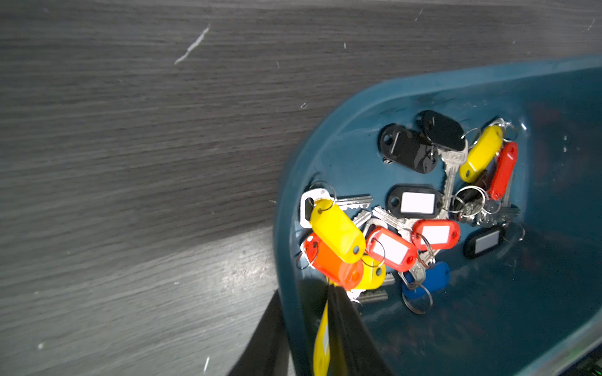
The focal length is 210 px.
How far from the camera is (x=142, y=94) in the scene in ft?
0.32

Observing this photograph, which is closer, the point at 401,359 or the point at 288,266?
the point at 288,266

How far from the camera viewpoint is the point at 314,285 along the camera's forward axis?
0.12m

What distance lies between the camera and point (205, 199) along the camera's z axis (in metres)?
0.11

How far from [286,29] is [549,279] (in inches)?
9.91

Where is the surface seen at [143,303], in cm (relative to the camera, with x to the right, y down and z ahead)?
(-8.6, 6.1, 11.3)

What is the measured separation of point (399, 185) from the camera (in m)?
0.14

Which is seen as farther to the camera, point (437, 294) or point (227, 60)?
point (437, 294)

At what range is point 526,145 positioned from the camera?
0.552 ft

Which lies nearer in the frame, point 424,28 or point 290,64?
point 290,64

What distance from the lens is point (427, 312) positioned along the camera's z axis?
155 millimetres

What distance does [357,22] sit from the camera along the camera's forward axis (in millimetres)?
125

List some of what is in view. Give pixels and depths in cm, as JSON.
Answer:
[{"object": "keys", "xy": [390, 247], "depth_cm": 13.7}]

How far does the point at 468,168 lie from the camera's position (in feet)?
0.52

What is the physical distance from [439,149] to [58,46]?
0.20 m

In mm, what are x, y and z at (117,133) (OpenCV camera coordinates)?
(-87, -22, 98)

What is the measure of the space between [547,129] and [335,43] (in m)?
0.17

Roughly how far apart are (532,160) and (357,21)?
175 millimetres
